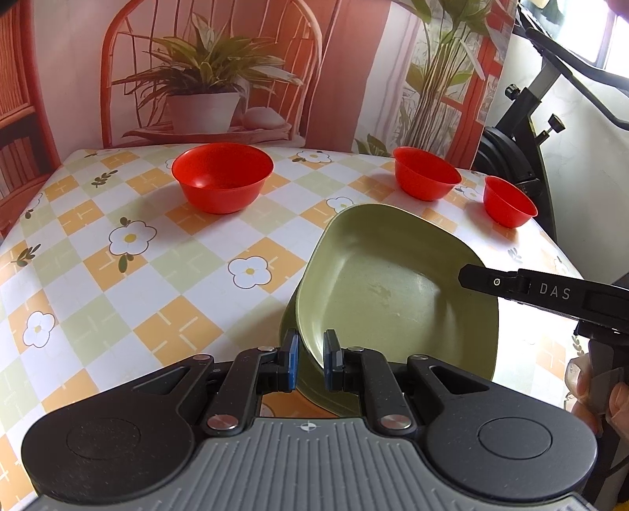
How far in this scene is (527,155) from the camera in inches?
26.53

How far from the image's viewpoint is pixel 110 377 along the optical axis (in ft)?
0.576

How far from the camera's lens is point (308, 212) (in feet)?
1.186

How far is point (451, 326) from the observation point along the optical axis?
0.202 metres

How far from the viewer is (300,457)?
4.8cm

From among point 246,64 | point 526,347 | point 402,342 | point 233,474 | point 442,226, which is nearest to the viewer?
point 233,474

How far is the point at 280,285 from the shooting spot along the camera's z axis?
0.273 m

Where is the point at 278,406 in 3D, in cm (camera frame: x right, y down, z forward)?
(-2.4, 10.2, 19.2)

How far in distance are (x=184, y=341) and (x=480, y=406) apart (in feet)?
0.705

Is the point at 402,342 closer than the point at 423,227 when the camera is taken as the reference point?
Yes

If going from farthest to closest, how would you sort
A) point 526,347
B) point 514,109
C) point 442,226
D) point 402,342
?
point 514,109
point 442,226
point 526,347
point 402,342

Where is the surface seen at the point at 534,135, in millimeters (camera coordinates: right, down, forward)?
(684, -397, 632)

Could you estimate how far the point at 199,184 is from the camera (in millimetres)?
350

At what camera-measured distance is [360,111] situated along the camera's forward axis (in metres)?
0.600

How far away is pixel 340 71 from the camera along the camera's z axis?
514 mm

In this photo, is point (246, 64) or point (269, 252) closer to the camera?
point (269, 252)

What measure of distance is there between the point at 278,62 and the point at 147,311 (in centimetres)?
50.3

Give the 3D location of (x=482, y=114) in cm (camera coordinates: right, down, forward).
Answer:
(49.9, -43.7, 66.0)

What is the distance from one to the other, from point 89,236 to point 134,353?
0.575 feet

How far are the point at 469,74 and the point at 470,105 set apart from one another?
95 millimetres

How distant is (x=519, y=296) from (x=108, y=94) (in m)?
0.670

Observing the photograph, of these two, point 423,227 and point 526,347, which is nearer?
point 423,227

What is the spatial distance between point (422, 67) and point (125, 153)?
665 millimetres
